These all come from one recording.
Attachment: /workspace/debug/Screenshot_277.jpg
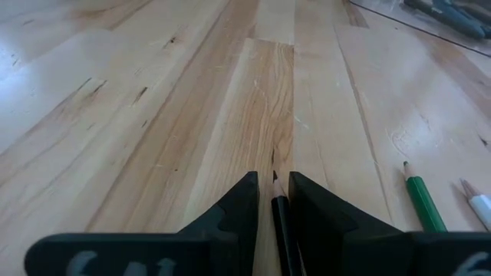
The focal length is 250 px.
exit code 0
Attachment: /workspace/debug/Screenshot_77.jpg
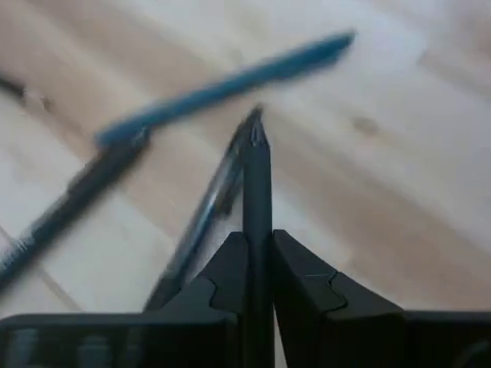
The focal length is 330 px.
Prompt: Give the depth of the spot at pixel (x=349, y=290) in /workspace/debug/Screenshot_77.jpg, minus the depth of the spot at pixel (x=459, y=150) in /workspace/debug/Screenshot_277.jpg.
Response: -90 millimeters.

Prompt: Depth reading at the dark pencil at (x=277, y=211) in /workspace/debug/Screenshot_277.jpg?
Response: 106 millimeters.

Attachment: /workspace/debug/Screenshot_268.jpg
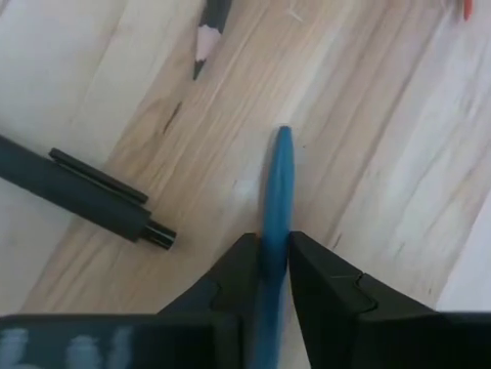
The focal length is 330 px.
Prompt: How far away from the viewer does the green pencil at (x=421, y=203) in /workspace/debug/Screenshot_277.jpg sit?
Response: 118 millimeters.

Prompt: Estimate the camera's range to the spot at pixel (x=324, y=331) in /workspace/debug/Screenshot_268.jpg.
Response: 72 millimeters.

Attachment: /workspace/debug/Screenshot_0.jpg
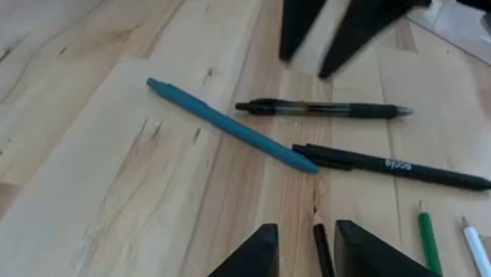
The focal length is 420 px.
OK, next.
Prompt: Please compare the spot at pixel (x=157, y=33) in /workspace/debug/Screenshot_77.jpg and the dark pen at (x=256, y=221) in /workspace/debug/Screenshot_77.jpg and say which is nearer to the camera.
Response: The dark pen at (x=256, y=221) in /workspace/debug/Screenshot_77.jpg.

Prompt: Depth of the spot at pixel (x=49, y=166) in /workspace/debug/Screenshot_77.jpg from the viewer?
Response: 150 millimeters.

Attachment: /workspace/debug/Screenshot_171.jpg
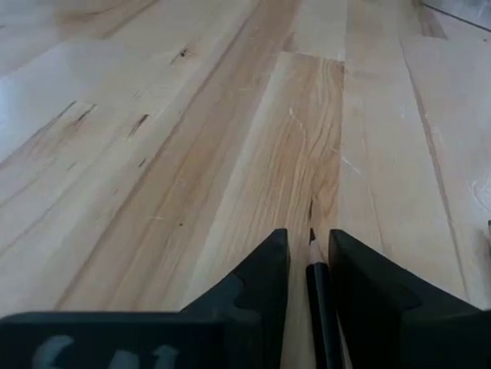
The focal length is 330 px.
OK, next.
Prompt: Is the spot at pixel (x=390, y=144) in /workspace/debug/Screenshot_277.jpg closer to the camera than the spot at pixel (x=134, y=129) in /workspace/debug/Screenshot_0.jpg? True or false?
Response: True.

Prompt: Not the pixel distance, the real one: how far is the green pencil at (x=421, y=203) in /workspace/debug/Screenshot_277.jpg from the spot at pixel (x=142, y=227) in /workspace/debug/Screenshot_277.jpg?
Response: 126 millimeters.

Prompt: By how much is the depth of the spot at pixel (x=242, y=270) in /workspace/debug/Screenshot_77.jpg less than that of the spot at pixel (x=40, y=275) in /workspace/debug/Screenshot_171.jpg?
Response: 28 millimeters.

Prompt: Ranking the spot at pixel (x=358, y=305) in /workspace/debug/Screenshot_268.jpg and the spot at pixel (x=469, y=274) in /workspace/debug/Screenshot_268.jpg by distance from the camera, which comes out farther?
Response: The spot at pixel (x=469, y=274) in /workspace/debug/Screenshot_268.jpg.

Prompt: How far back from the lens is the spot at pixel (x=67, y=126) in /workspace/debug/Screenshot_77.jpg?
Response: 159 millimeters.

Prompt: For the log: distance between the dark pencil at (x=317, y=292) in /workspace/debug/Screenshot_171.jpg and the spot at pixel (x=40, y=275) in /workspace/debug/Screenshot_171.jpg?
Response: 83 millimeters.

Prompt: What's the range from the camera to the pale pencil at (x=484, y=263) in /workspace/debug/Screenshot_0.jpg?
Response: 229 millimeters.

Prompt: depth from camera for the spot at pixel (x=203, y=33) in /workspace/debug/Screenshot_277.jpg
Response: 221 millimeters.

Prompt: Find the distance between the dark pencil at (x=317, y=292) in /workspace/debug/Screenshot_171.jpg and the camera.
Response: 99 millimeters.

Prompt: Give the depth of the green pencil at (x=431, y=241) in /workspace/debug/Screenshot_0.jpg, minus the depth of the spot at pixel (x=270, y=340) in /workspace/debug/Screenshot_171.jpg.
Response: 171 millimeters.

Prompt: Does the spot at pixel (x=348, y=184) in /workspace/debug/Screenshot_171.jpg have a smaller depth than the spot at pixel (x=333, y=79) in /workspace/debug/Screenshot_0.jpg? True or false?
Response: True.

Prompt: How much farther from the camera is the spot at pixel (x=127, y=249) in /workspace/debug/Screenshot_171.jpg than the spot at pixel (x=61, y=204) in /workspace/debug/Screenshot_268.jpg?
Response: 20 millimeters.

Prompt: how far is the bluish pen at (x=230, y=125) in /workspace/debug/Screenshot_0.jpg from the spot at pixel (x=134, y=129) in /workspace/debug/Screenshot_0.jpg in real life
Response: 65 millimeters.

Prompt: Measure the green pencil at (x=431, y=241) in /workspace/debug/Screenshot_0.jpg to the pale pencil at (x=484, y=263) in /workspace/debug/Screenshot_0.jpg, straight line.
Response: 31 millimeters.

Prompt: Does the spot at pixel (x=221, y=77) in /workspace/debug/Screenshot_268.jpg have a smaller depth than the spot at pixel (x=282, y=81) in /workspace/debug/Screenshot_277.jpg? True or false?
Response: True.

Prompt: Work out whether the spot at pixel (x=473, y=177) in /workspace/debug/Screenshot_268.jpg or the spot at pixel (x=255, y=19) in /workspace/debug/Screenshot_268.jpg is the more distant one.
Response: The spot at pixel (x=473, y=177) in /workspace/debug/Screenshot_268.jpg.

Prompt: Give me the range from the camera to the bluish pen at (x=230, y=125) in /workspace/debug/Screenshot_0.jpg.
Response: 293 millimeters.

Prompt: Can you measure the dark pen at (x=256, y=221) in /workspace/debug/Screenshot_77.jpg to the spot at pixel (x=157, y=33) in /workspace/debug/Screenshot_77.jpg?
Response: 133 millimeters.

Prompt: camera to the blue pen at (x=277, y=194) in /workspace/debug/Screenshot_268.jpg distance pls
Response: 108 millimeters.

